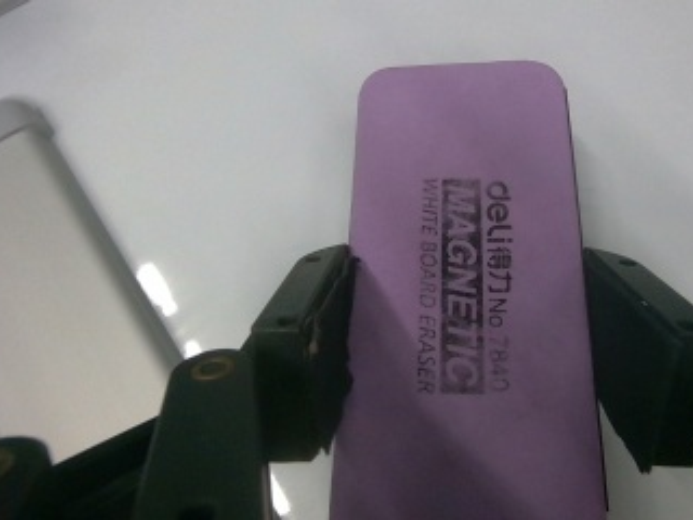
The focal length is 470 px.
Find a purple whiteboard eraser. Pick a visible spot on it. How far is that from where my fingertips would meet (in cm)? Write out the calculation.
Where the fingertips would meet: pixel (454, 287), depth ≈ 11.2 cm
Purple whiteboard eraser: pixel (466, 440), depth ≈ 7.9 cm
Forward = object depth − fingertip depth = 7.9 − 11.2 = -3.3 cm
Right of the fingertips ≈ -0.1 cm
Down from the fingertips ≈ 2.4 cm
Distance = √(forward² + right² + down²) = √((-3.3)² + (-0.1)² + 2.4²) = 4.1 cm
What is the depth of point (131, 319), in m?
0.126
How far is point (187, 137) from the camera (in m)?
0.148
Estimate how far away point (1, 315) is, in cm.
12.7
